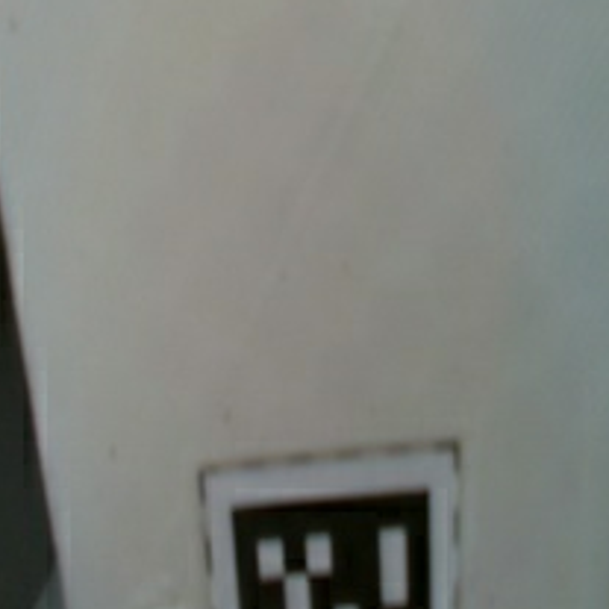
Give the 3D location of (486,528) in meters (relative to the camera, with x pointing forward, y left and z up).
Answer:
(0.046, -0.018, -0.012)

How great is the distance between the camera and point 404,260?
0.138 feet

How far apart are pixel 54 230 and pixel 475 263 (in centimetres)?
3.9

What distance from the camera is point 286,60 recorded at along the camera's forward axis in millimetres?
40

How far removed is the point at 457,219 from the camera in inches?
1.61

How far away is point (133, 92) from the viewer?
41 millimetres

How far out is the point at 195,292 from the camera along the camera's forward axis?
4.4 centimetres

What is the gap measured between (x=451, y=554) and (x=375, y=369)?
0.54 inches

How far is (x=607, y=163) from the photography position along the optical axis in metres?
0.039

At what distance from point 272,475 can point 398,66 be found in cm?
2.5

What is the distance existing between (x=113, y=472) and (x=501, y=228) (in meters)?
0.040

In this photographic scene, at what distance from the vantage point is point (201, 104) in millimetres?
41

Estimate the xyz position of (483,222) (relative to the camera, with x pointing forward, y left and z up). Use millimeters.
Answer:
(41, -16, 4)

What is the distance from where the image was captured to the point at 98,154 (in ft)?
0.140

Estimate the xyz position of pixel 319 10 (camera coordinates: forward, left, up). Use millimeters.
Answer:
(39, -1, 14)

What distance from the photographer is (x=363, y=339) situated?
0.044 metres

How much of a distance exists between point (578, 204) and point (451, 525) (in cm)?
2.0
